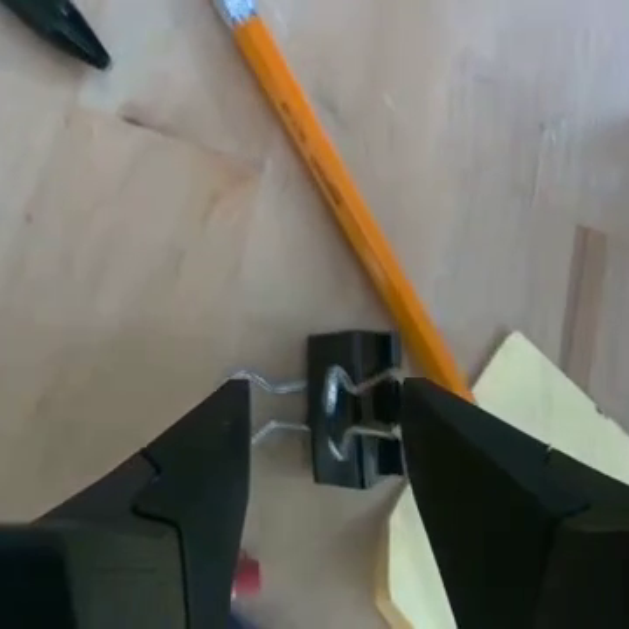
Input: Along the approach vector, what's the offset from the TCP to the orange pencil @ <329, 193> in m? Return JSON.
Output: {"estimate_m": 0.041}
Input: How far left/right must the TCP travel to sit in line with the black binder clip @ <352, 428> in m? Return JSON. Count right as positive.
Output: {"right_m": 0.004}
Input: What vertical offset, in the gripper frame, lies between the orange pencil @ <329, 193> and the gripper's approach axis in m? Return JSON. Count down as positive.
Output: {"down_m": -0.034}
Input: Along the line the hand is pointing, how far ahead of the fingertips does the black binder clip @ <352, 428> lie in m? Return JSON.
Output: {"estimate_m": 0.008}
